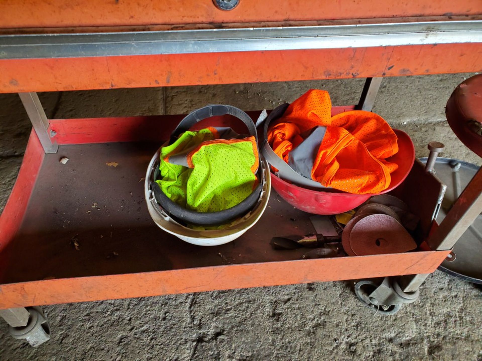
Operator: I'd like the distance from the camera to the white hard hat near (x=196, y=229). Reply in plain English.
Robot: I'd estimate 96.7cm.
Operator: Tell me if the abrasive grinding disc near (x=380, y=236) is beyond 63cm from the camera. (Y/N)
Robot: Y
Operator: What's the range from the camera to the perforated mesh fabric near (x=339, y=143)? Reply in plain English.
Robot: The camera is 99.9cm from the perforated mesh fabric near (x=339, y=143).
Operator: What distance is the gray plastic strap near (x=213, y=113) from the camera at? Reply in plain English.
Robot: Roughly 104.2cm.
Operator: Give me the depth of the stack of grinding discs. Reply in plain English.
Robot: Around 107.1cm.
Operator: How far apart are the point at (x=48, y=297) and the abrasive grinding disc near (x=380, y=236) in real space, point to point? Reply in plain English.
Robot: Roughly 60.0cm in a straight line.
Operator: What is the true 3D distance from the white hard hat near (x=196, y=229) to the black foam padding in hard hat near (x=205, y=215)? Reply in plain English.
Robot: ~3.1cm
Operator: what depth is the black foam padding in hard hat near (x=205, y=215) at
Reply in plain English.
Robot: Depth: 95.9cm.
